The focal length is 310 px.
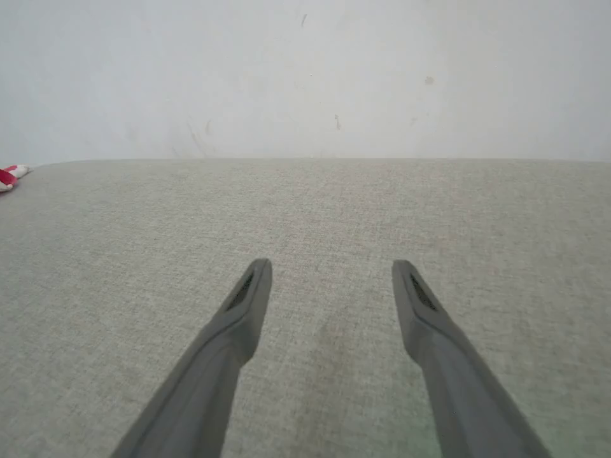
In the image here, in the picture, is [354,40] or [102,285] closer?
[102,285]

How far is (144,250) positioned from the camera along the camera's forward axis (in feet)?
0.65

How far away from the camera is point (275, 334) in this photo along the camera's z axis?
5.07 inches

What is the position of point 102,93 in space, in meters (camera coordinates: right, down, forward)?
(-0.364, -0.244, 0.582)

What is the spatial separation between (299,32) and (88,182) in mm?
303

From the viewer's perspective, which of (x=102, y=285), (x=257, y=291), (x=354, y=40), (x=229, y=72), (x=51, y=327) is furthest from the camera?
(x=229, y=72)

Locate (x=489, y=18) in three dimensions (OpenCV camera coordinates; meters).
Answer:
(0.196, -0.227, 0.314)

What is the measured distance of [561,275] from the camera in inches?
5.04

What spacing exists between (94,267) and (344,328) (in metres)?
0.15

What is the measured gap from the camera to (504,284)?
13.0 centimetres

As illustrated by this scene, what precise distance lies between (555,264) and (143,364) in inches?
7.18

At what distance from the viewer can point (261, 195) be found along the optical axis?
24.4 centimetres

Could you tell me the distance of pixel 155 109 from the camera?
56.1 cm

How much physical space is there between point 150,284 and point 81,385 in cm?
5.4

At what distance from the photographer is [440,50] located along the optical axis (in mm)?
349

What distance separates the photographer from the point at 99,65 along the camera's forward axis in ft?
1.80

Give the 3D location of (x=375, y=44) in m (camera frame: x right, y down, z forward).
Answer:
(0.085, -0.224, 0.371)

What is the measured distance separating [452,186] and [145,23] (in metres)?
0.50

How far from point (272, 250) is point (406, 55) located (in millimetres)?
322

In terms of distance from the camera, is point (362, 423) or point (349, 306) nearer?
point (362, 423)

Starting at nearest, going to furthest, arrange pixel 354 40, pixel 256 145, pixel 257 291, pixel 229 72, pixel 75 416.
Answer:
pixel 257 291
pixel 75 416
pixel 354 40
pixel 229 72
pixel 256 145

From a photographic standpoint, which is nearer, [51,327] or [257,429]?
[257,429]

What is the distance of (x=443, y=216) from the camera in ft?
0.59
